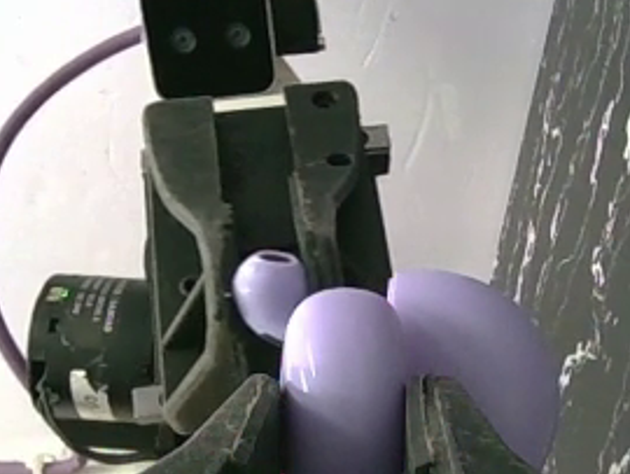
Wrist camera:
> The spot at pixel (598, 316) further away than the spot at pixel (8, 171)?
No
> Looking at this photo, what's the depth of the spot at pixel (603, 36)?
About 23.5 in
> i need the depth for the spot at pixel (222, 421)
About 4.6 in
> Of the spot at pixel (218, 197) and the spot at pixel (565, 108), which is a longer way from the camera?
The spot at pixel (565, 108)
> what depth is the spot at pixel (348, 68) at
About 30.6 in
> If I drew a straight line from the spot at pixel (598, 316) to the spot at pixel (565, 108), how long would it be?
About 7.8 in
